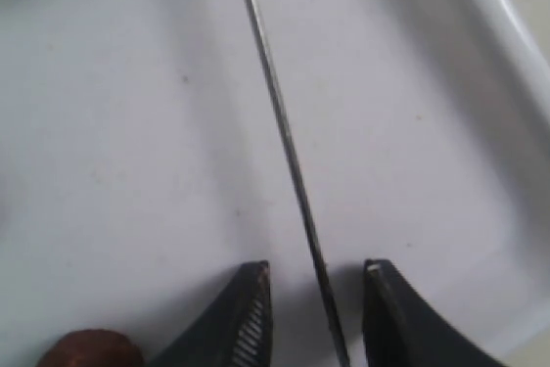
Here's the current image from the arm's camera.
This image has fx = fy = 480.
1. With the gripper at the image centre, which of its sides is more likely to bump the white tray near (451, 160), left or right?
Right
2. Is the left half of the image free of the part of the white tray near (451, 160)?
Yes
